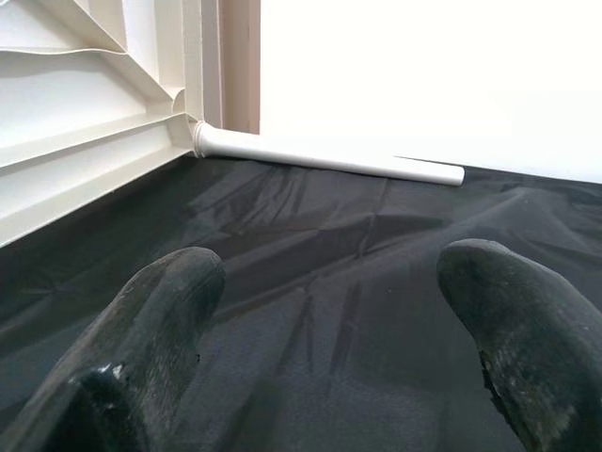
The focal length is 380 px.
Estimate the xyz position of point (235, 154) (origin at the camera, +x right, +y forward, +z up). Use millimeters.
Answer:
(-82, 483, 84)

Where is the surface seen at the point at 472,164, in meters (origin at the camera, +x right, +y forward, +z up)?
(0.248, 0.547, 0.082)

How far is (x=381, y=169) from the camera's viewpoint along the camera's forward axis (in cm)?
44.4

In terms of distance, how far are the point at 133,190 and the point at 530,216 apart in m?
0.399

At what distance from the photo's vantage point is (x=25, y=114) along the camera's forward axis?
0.251 metres

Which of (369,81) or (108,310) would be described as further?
(369,81)

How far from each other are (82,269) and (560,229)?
0.399 m

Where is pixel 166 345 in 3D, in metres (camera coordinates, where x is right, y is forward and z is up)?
(-0.024, 0.068, -0.022)

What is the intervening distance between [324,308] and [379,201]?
0.637 feet

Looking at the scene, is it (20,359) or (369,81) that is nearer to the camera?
(20,359)

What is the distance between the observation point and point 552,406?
0.205ft

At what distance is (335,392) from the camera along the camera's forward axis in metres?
0.166

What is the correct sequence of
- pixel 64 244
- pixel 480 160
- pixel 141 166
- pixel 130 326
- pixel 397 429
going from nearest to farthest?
1. pixel 130 326
2. pixel 397 429
3. pixel 64 244
4. pixel 141 166
5. pixel 480 160

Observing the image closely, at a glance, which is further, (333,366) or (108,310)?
(333,366)

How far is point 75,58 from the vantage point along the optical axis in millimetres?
285

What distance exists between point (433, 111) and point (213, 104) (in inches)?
12.12

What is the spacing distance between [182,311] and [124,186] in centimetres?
36.1

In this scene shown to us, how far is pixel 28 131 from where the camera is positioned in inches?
10.01

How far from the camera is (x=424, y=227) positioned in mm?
331

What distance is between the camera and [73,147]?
29.4cm

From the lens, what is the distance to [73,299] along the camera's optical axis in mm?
209

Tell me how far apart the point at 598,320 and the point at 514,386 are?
0.063 feet

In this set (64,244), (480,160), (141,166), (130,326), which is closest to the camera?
(130,326)
